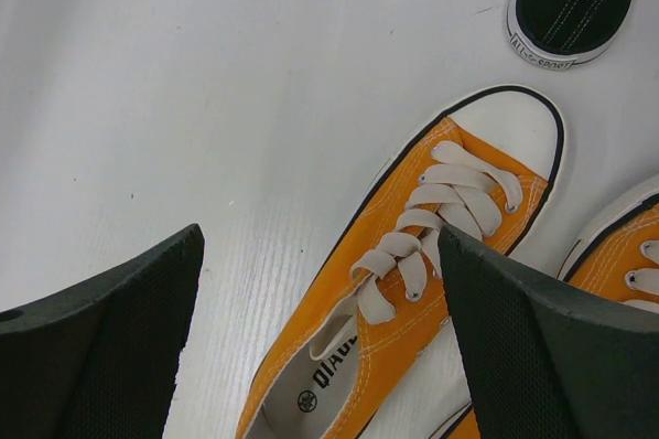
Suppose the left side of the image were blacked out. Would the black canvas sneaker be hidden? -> no
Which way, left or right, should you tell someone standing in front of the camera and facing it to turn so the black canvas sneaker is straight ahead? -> left
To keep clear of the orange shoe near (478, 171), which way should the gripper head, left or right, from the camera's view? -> left
